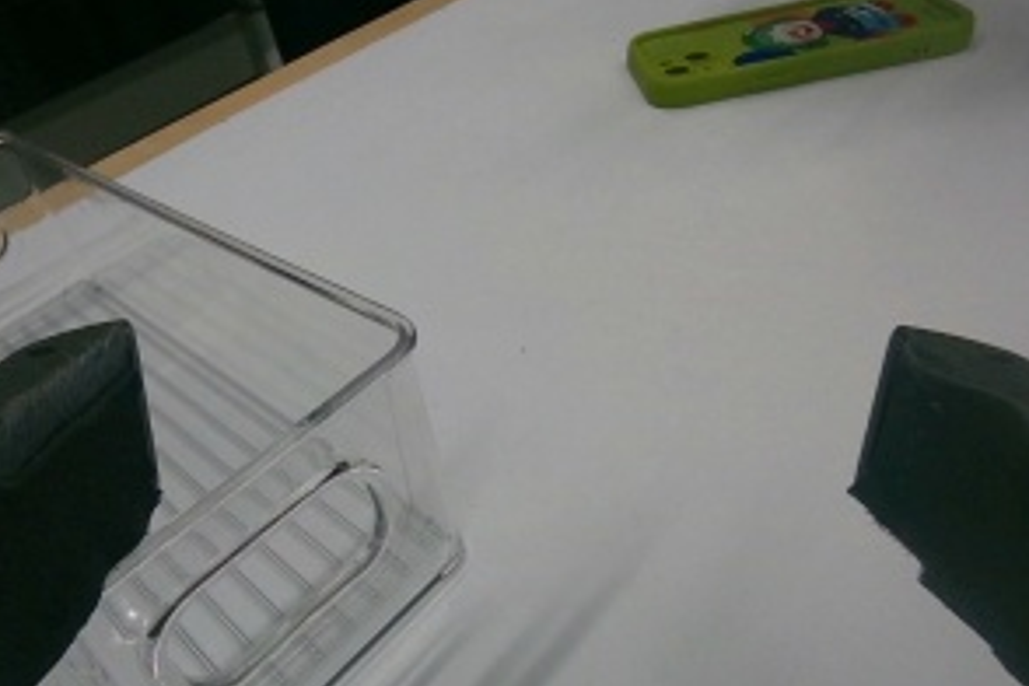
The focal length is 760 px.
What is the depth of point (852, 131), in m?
0.323
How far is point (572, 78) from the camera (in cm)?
42.1
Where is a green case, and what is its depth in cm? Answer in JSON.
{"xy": [883, 26], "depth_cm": 36.7}
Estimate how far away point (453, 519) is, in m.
0.209
